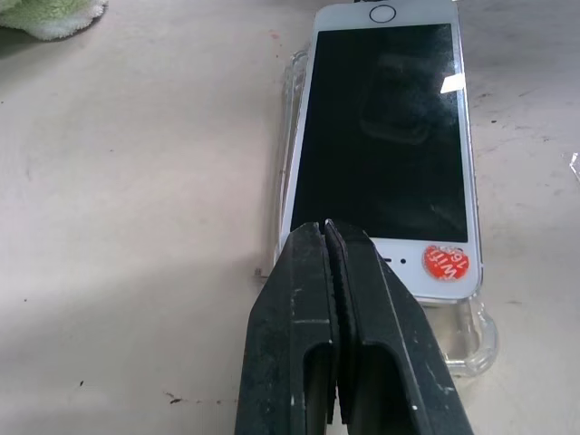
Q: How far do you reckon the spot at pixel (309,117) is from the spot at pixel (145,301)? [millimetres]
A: 84
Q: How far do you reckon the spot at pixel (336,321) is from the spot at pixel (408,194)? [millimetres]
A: 62
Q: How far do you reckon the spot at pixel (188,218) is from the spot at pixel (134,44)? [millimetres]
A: 110
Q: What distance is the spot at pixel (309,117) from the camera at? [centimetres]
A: 13.2
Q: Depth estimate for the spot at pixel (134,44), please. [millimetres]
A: 176
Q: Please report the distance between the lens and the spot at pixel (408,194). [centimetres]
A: 11.0
